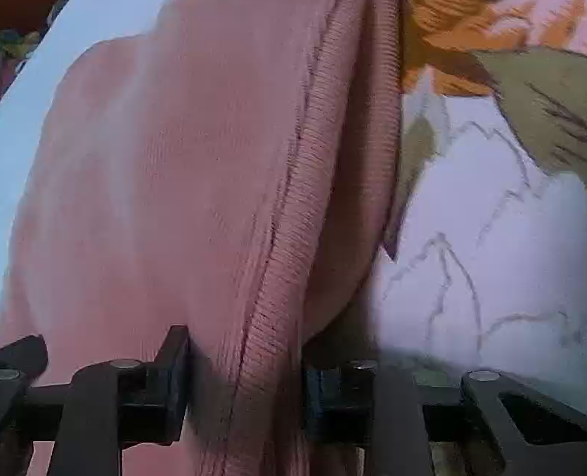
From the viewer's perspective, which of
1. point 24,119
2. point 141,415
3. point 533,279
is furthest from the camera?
point 24,119

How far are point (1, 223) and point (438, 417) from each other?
0.503 meters

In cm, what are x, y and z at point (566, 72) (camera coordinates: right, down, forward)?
(6.3, -3.6, 10.9)

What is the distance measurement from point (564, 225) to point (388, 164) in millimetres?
52

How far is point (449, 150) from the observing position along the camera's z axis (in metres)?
0.134

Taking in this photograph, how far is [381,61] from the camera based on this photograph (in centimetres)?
14.7

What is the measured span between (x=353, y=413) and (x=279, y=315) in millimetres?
31

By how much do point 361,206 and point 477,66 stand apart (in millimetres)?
47

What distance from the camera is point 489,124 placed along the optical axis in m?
0.125

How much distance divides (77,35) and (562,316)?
42.7 cm

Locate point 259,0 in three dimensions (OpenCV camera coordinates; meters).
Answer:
(-0.009, -0.066, 0.143)

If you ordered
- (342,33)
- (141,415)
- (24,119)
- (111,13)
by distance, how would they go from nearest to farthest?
(141,415) → (342,33) → (111,13) → (24,119)

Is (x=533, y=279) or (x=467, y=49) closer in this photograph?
(x=533, y=279)

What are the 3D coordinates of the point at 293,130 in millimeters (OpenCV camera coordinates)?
(0, -24, 122)

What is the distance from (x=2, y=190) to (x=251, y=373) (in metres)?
0.507

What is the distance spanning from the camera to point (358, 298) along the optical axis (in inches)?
5.48

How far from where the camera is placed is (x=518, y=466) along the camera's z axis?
63 mm

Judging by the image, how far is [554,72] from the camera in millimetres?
112

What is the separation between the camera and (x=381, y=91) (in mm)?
145

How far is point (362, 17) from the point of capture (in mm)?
143

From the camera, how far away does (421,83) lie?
0.473 feet

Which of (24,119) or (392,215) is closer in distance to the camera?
(392,215)

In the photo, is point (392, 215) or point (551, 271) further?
point (392, 215)
